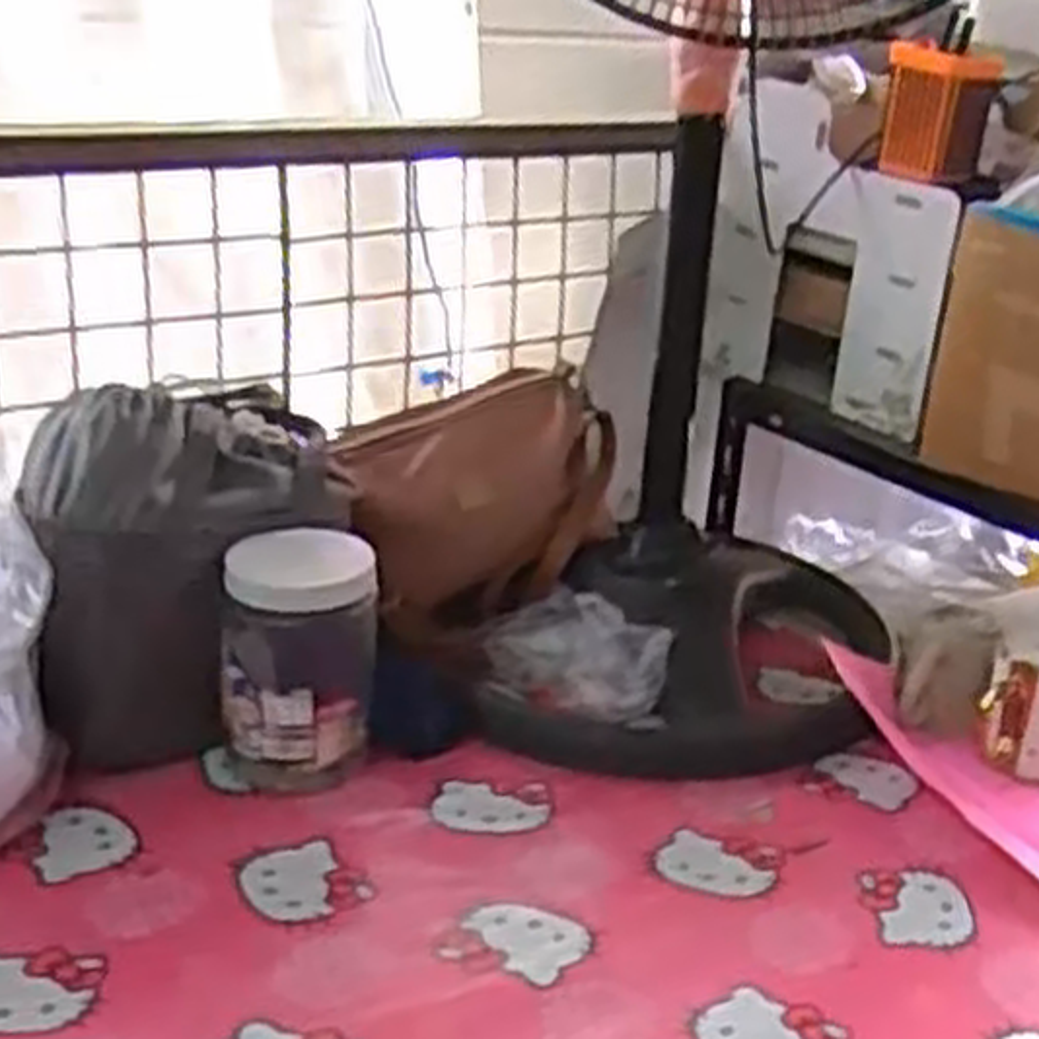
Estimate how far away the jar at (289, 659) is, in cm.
104.4
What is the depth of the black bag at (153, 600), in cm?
105.2
